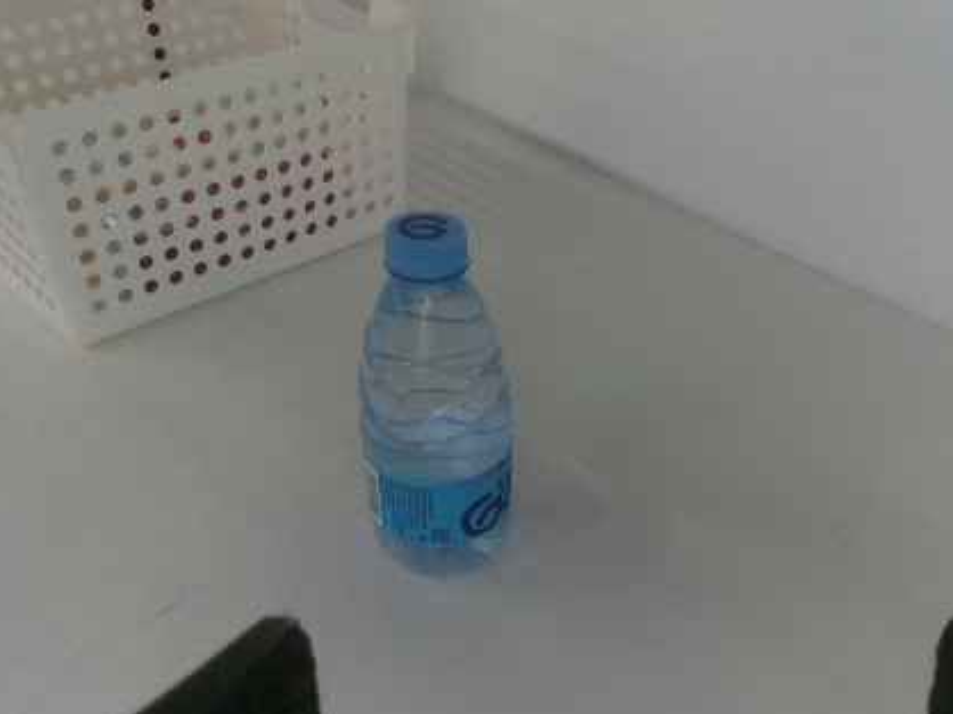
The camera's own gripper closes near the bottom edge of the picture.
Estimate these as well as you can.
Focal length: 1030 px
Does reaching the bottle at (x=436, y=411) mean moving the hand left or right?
The bottle at (x=436, y=411) is positioned to the gripper's left.
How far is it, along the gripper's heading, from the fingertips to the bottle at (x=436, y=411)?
Along the gripper's pointing direction, the bottle at (x=436, y=411) lies ahead of the fingertips by 0.286 m.
